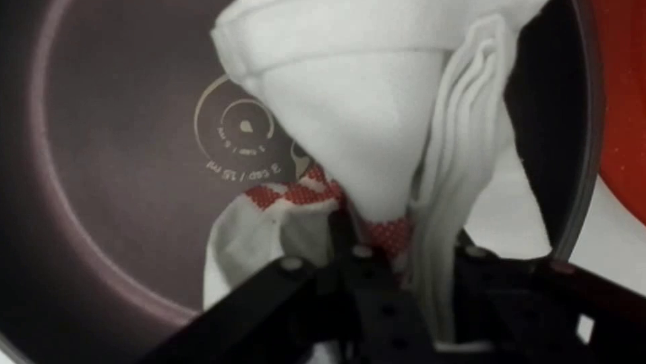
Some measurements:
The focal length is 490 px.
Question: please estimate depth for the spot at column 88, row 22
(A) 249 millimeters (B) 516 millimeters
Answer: A

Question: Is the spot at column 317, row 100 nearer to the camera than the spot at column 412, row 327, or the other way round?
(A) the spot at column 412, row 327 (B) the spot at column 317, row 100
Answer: A

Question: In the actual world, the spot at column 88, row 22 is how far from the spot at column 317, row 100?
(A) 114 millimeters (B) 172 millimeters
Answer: B

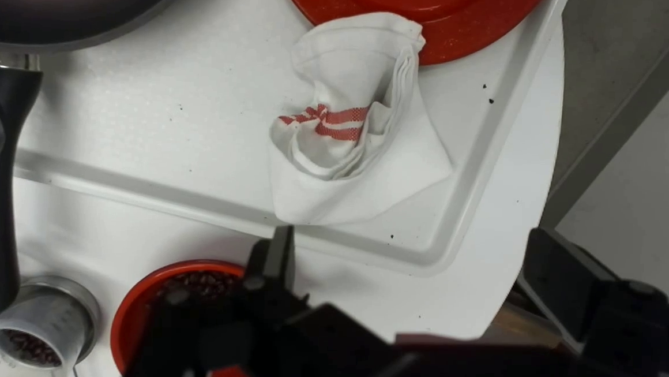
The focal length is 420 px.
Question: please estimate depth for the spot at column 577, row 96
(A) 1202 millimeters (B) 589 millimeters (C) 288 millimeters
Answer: A

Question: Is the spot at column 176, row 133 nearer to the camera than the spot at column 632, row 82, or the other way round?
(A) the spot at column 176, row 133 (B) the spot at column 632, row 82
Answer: A

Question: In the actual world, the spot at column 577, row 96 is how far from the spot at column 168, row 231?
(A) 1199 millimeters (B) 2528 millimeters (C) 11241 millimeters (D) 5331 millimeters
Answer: A

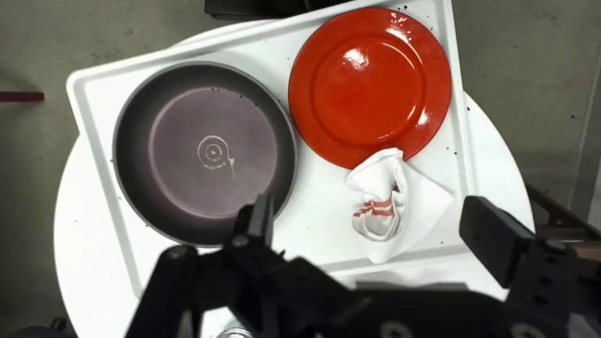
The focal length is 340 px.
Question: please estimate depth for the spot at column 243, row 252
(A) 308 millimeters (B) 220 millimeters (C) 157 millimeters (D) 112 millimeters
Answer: D

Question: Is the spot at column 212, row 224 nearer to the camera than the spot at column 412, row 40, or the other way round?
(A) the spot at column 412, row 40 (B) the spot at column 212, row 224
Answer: A

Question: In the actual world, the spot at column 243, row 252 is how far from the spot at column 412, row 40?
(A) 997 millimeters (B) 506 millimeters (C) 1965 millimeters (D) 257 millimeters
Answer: B

